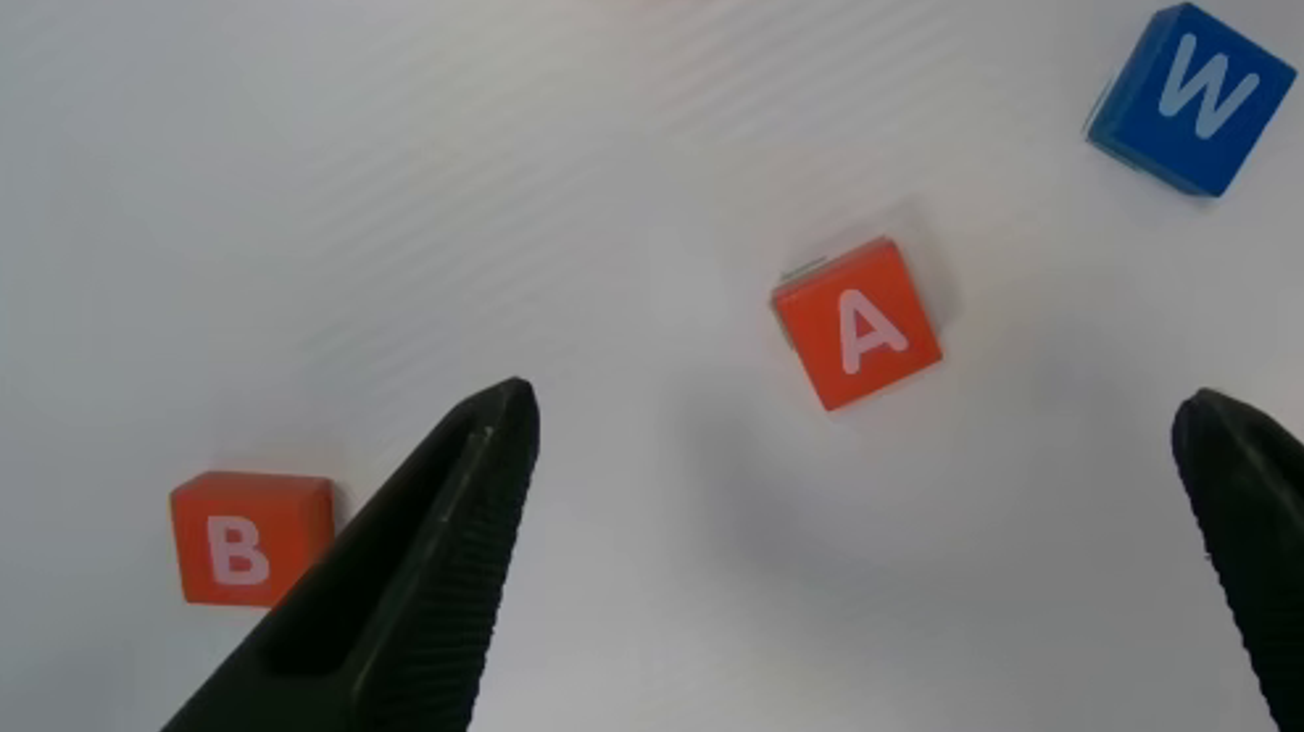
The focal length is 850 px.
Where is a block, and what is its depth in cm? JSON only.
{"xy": [1199, 90], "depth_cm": 17.8}
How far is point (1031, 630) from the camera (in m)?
0.233
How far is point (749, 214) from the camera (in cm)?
19.6
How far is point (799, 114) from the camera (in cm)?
19.0
